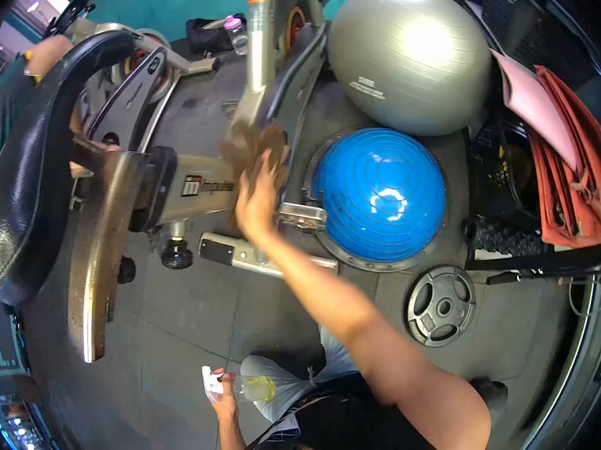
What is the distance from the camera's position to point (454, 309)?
0.692 meters

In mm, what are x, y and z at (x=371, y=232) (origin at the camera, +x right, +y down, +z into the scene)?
(221, 24, 696)

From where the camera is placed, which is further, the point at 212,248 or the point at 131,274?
the point at 212,248

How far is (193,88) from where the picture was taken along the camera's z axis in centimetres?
115.0

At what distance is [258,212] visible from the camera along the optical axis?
16.07 inches

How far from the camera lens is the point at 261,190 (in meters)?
0.415

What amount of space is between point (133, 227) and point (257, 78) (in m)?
0.410

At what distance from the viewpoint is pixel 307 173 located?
0.848 m

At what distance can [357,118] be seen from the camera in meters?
0.883

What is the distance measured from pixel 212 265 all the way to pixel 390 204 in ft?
2.313

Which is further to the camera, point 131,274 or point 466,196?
point 466,196

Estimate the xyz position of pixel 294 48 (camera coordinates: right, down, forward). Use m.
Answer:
(-0.012, -0.540, 0.556)

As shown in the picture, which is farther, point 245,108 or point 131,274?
point 245,108

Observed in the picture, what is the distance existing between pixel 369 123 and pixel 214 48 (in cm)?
111.5

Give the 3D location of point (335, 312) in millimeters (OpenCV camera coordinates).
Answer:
(57, 138, 346)

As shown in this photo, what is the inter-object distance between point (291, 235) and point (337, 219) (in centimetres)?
22.3

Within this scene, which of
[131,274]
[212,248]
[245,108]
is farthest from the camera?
[212,248]

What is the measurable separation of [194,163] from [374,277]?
704 mm

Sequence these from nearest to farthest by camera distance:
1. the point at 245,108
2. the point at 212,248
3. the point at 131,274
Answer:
the point at 131,274, the point at 245,108, the point at 212,248

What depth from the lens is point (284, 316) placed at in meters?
0.801

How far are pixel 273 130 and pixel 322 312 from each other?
1.219 feet

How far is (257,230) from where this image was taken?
40.9 cm

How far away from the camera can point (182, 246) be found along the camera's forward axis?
32.9 centimetres
